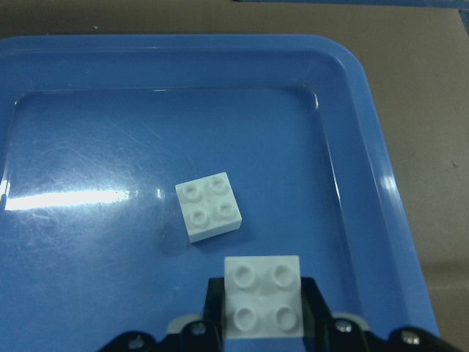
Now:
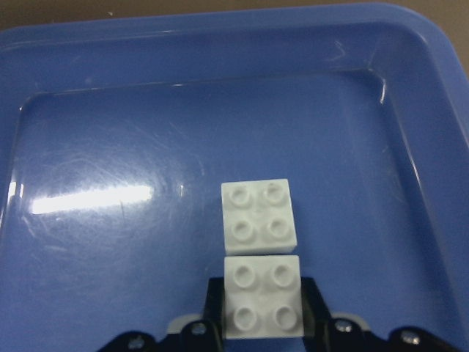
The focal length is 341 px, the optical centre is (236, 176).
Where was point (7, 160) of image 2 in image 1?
[3, 145]
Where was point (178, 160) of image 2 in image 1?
[146, 152]
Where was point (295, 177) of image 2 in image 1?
[239, 169]
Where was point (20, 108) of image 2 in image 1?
[15, 103]
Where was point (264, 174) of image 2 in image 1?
[215, 166]
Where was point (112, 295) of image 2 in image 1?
[87, 255]
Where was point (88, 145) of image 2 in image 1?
[72, 136]
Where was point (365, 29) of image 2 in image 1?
[300, 55]
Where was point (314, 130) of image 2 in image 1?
[258, 132]
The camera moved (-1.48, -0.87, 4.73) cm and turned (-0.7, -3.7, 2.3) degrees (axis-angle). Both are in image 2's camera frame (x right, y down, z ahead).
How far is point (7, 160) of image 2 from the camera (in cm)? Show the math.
Match in image 1: (3, 145)
Lens distortion: small
Corrected for the turn = (3, 145) rotated by (0.7, 3.7, -2.3) degrees = (33, 151)
Shift in x = 33 - 7 = 26 px
Pixels from centre = 33 - 236 = -203 px
Depth = (focal length · move right - pixels from centre · move ahead) / shift = (341 · (-1.48) - (-203) · 4.73) / 26 = (-504.68 - (-960.19)) / 26 = 455.51 / 26 = 17.5 cm
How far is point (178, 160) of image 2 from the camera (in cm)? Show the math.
Match in image 1: (146, 152)
Lens distortion: small
Corrected for the turn = (146, 152) rotated by (0.7, 3.7, -2.3) degrees = (168, 151)
Shift in x = 168 - 178 = -10 px
Pixels from centre = 168 - 236 = -68 px
Depth = (focal length · move right - pixels from centre · move ahead) / shift = (341 · (-1.48) - (-68) · 4.73) / (-10) = (-504.68 - (-321.64)) / (-10) = -183.04 / (-10) = 18.3 cm
